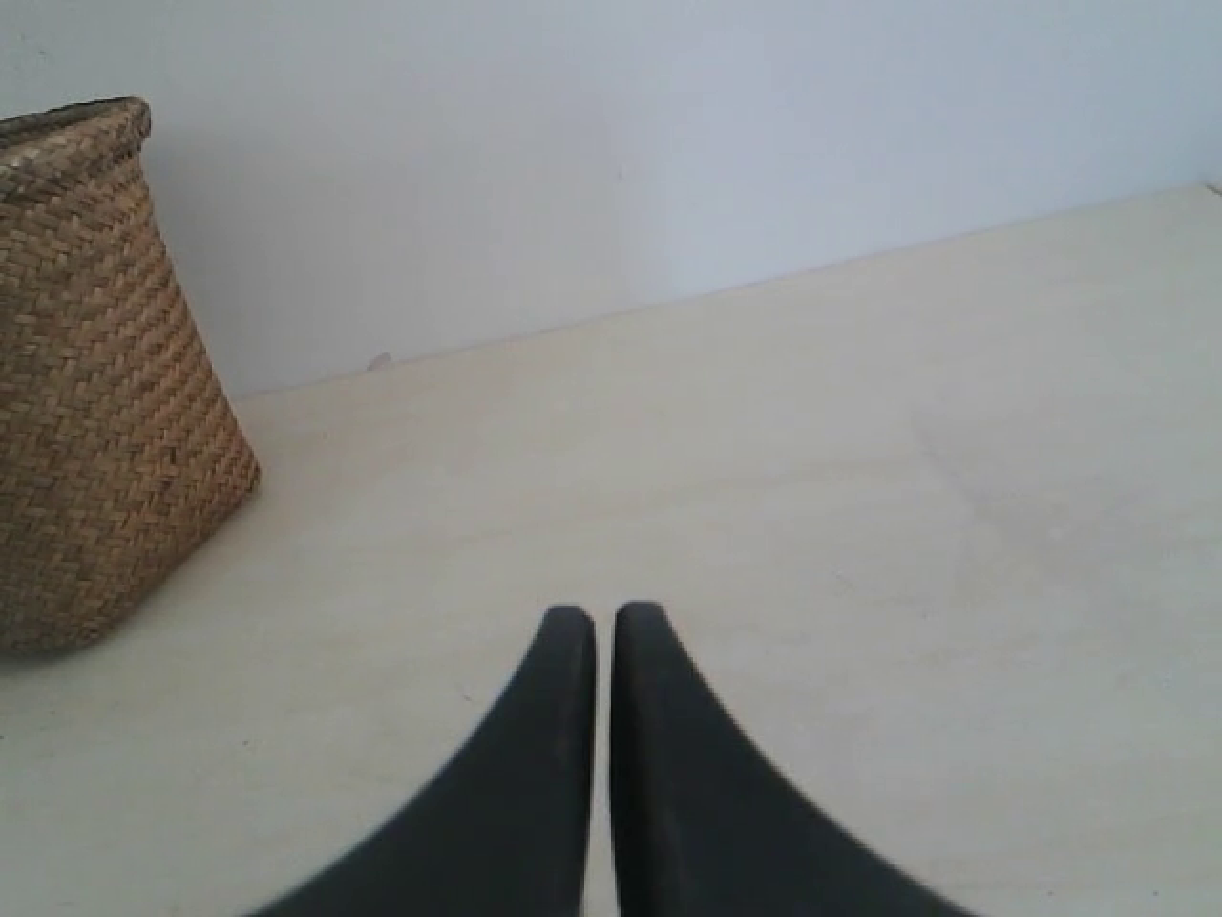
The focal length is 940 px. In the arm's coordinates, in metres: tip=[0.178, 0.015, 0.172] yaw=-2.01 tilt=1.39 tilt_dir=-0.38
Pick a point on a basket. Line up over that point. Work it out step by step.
Basket: pixel (96, 383)
Where the gripper would land: below the image
Offset right in the image ≈ -0.279 m
Offset up in the image ≈ 0.328 m
Image right, in the arm's axes = (cos(yaw), sin(yaw)) = (cos(-2.01), sin(-2.01)) = (-0.425, -0.905)
Image up, in the arm's axes = (-sin(yaw), cos(yaw)) = (0.905, -0.425)
Move = offset right × image right + offset up × image up = -0.279 × (-0.425, -0.905) + 0.328 × (0.905, -0.425) = (0.415, 0.113) m
New position = tip + move = (0.178, 0.015) + (0.415, 0.113) = (0.593, 0.128) m
Distance to move = √(0.415² + 0.113²) = 0.430 m
Already lined up (within 0.02 m)? 0.430 ≥ 0.02, so no
